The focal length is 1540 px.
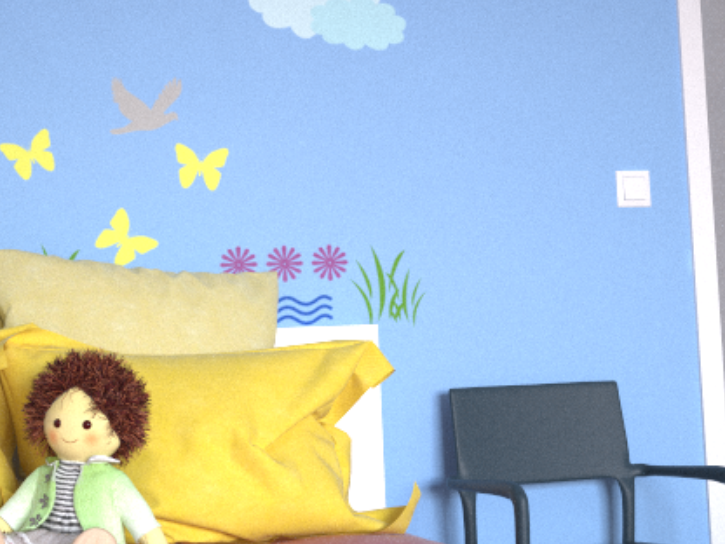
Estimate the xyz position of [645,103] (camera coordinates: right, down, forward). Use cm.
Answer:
(63, -37, 344)

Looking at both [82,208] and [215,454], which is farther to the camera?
[82,208]

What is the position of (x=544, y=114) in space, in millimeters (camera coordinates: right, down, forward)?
(395, -344, 3370)

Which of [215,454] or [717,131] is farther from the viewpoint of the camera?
[717,131]

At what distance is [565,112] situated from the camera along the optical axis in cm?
339

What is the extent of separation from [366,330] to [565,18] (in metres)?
0.85

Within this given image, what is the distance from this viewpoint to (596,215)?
11.1 feet

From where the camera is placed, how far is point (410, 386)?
3240 mm

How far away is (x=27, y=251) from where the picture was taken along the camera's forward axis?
2794 mm

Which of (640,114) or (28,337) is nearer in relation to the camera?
(28,337)

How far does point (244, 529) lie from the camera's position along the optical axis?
236 centimetres

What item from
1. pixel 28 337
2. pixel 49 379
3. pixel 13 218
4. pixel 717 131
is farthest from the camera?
pixel 717 131

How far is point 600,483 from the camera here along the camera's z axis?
132 inches

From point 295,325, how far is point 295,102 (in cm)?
46

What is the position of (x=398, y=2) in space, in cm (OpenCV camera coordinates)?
(8, -58, 328)

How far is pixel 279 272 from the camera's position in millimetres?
3169

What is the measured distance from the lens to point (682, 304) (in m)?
3.44

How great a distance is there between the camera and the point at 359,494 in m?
3.11

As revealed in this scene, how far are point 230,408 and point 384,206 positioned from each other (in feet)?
3.13

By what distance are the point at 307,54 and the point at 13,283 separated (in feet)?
2.78

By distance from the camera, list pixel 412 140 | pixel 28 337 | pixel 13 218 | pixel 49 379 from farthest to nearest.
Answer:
pixel 412 140 > pixel 13 218 > pixel 28 337 > pixel 49 379

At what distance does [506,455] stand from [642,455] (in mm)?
362

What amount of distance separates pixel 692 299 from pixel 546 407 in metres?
0.45
